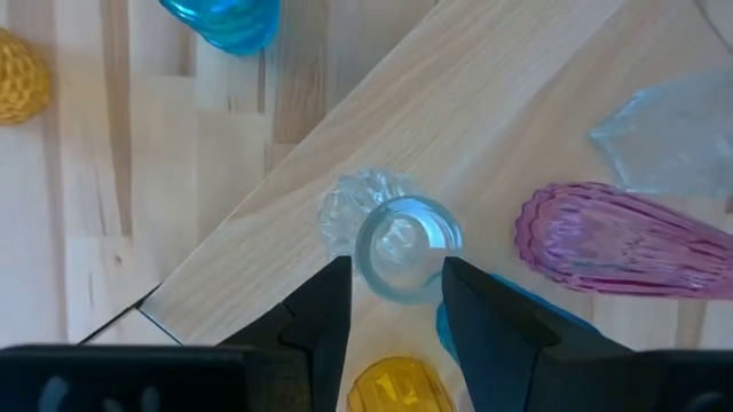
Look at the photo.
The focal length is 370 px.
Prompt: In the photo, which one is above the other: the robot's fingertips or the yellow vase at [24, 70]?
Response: The yellow vase at [24, 70]

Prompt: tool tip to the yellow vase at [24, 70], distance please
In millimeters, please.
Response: Roughly 267mm

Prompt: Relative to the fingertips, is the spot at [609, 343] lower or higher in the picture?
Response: Lower

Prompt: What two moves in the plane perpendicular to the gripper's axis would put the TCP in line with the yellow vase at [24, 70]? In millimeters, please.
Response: Left by 219mm / up by 58mm

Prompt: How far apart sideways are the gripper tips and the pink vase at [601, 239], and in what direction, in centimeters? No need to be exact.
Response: Right by 11cm

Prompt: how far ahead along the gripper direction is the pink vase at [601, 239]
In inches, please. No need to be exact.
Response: Roughly 3in

